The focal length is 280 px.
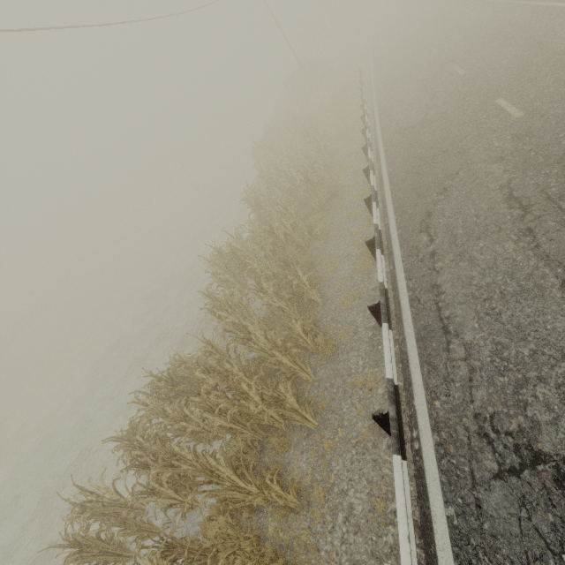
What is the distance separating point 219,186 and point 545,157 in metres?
30.1

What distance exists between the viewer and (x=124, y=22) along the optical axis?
13547 millimetres

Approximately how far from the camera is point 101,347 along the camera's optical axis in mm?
18078

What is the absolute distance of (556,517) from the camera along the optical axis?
288 centimetres

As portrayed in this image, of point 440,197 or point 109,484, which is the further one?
point 109,484

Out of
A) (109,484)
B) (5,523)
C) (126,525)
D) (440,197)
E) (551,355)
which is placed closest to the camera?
(551,355)

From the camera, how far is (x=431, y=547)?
3.33 metres

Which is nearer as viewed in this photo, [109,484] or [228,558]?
[228,558]

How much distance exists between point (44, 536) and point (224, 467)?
8.97 meters

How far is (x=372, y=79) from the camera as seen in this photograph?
21.0 metres

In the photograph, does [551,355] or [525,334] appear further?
[525,334]

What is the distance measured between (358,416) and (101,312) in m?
26.7

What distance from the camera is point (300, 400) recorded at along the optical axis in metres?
5.94

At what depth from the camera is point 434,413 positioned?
4184 mm

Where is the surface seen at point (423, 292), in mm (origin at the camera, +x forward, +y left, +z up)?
(5711, -2847, -205)

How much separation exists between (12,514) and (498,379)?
1675cm

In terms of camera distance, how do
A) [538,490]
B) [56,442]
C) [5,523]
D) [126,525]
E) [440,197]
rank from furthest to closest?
1. [56,442]
2. [5,523]
3. [440,197]
4. [126,525]
5. [538,490]

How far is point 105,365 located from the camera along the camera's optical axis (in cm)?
1542

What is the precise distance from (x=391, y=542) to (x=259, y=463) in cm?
267

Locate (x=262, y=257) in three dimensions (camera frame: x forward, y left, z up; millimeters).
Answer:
(8867, 623, 790)
